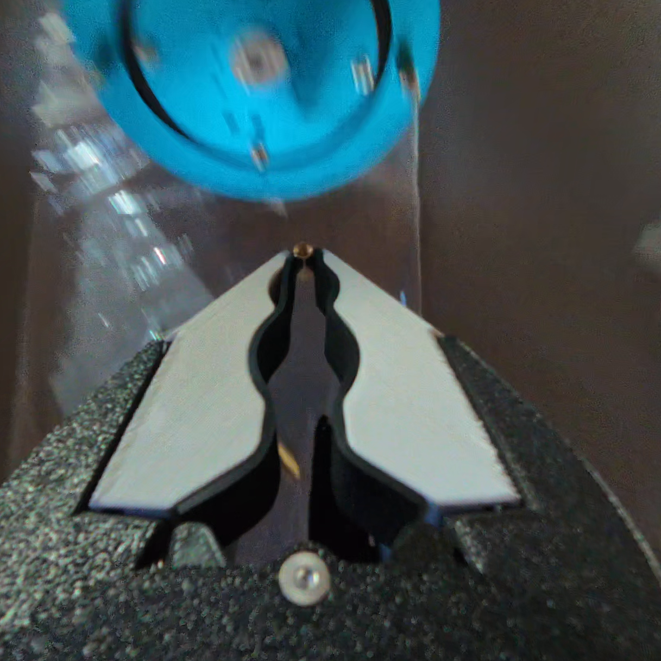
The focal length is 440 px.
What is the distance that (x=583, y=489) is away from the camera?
0.07m

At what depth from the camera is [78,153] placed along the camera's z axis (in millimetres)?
190

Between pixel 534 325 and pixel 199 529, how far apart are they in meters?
0.18

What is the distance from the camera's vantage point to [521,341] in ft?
0.66

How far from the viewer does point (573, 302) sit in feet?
0.67

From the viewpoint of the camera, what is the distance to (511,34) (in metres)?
0.21

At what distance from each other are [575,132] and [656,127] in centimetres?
4.0

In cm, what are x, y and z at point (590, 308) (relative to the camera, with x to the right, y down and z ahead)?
(11.6, -1.2, 20.3)

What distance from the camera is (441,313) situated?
198 millimetres

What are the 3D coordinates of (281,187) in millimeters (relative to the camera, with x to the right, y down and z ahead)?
(-19, -56, 164)

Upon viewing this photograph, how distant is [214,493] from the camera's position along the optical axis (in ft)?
0.22

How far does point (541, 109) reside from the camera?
0.683 ft

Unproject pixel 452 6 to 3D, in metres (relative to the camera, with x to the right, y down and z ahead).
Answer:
(0.060, -0.163, 0.209)

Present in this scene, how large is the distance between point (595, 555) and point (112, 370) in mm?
179

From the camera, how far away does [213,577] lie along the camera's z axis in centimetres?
5.3
